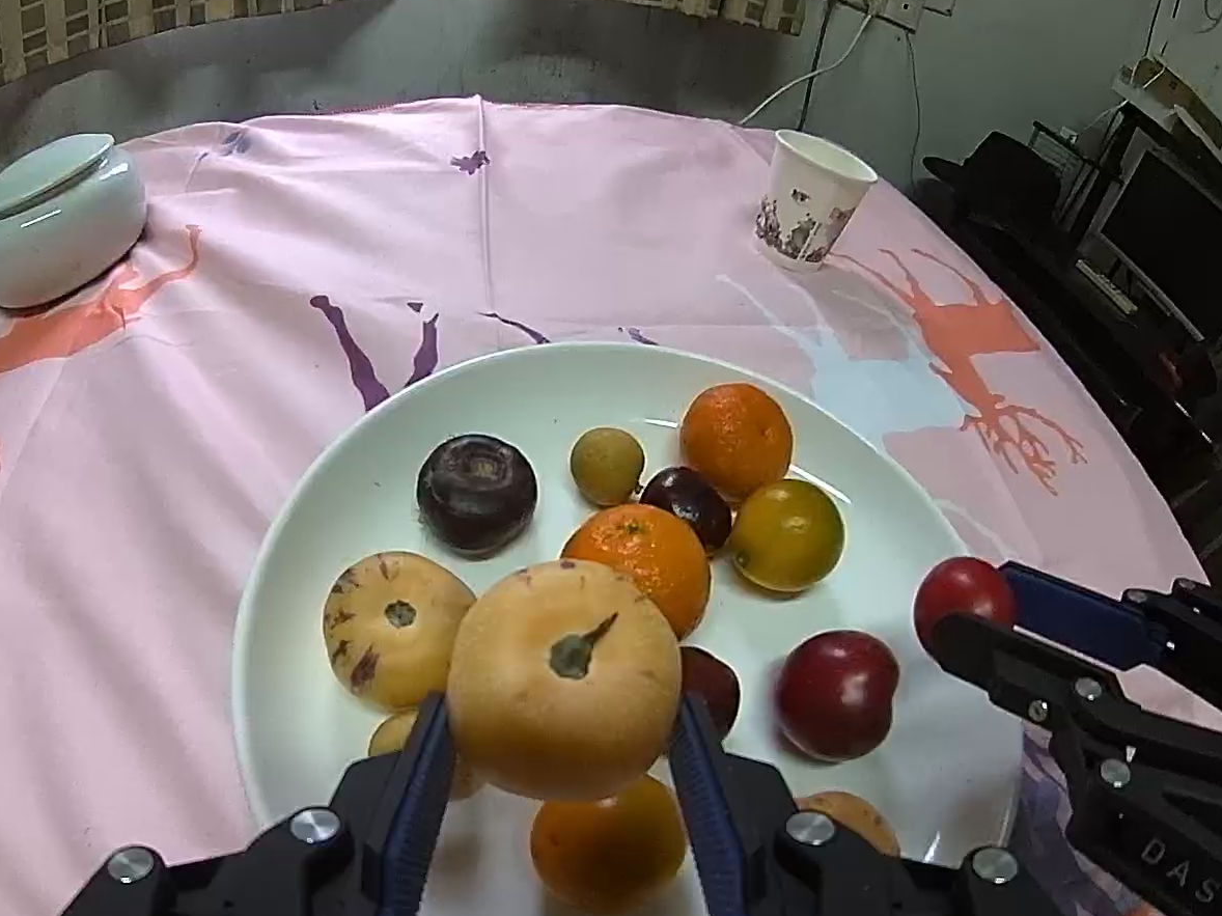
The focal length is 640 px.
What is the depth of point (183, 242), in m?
0.325
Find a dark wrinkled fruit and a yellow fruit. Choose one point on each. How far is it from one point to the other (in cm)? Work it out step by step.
Dark wrinkled fruit: at (476, 487), depth ≈ 20.8 cm
Yellow fruit: at (787, 528), depth ≈ 20.1 cm
Difference in the image plane ≈ 10.3 cm
Depth difference = 20.8 - 20.1 = 0.7 cm
Distance = √(difference in the image plane² + depth difference²) = √(10.3² + 0.7²) = 10.3 cm
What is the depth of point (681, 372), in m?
0.253
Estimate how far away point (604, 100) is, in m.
0.888
